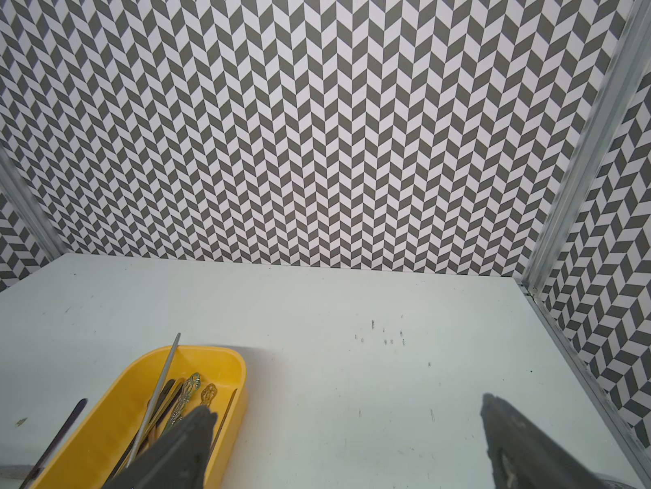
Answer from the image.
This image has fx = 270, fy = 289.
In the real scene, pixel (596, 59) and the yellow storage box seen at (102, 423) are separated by 826 mm, point to point.
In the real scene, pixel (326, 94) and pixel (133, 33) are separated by 336 mm, point to point.
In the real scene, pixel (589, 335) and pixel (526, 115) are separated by 365 mm, point to point.
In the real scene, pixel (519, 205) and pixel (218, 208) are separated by 625 mm, point to point.
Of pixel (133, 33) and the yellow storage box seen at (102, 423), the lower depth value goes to the yellow storage box seen at (102, 423).
